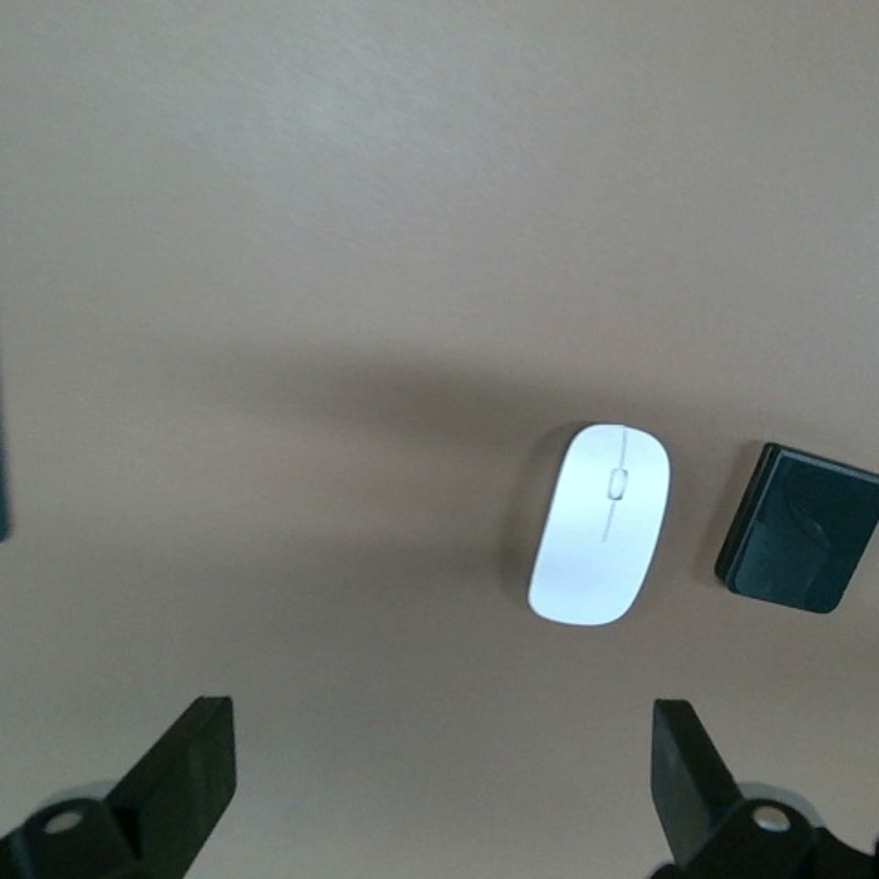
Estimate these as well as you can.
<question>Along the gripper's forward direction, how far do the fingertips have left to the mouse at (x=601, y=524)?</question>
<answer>20.3 cm forward.</answer>
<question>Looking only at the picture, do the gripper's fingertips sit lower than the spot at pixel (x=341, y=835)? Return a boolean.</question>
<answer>False.</answer>
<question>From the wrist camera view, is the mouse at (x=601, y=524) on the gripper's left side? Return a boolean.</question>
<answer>false</answer>
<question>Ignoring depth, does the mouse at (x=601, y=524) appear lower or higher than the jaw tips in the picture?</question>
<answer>Higher.</answer>
